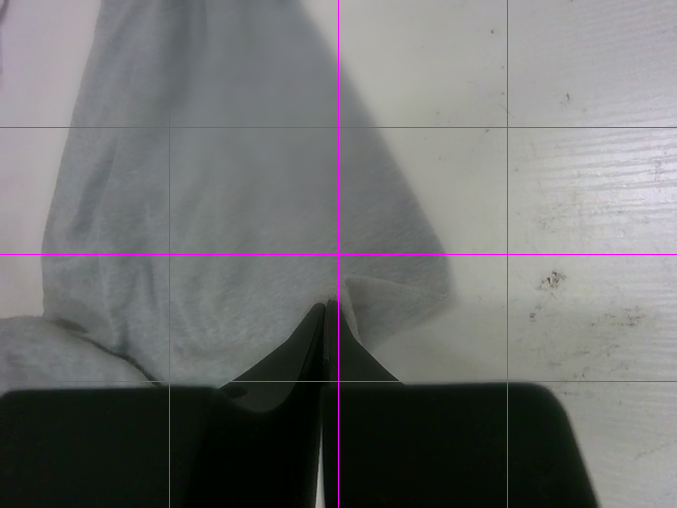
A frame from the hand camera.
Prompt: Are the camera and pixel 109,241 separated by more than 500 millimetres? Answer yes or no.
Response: no

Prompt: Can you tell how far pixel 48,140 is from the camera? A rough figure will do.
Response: 426 millimetres

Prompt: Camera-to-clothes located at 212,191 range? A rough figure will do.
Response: 284 millimetres

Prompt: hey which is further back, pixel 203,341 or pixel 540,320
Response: pixel 203,341

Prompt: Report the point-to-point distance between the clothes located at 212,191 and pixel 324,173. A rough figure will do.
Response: 88 millimetres

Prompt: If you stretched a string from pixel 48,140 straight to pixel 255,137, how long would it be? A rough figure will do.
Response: 294 millimetres

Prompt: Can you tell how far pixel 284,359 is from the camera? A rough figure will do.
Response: 94 millimetres

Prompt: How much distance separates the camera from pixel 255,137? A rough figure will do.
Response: 272 millimetres

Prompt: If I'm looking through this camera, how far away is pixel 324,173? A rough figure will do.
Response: 244 millimetres

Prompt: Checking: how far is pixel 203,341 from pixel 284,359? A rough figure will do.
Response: 211 millimetres

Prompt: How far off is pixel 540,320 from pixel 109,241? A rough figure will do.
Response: 314 millimetres

